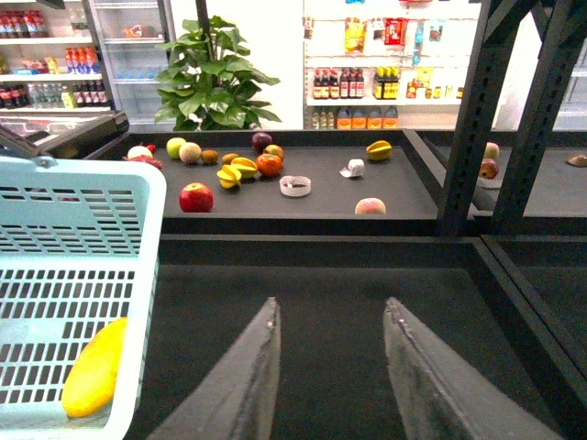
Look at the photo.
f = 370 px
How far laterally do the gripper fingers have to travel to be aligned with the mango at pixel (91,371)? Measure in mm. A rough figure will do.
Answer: left by 241 millimetres
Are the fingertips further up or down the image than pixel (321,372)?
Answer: up
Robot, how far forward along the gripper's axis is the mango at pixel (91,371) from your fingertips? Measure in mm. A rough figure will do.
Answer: roughly 197 millimetres
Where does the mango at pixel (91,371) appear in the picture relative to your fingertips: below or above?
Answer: below
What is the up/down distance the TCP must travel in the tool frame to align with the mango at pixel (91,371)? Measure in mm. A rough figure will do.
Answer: down by 284 millimetres
